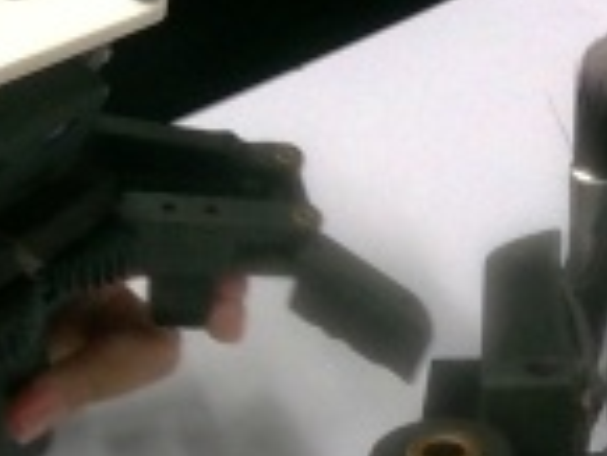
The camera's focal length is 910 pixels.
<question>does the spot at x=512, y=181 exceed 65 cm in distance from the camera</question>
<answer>no</answer>
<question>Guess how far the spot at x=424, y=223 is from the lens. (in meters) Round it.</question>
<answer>0.40 m</answer>
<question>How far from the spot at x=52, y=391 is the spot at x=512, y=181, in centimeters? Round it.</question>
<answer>23 cm</answer>
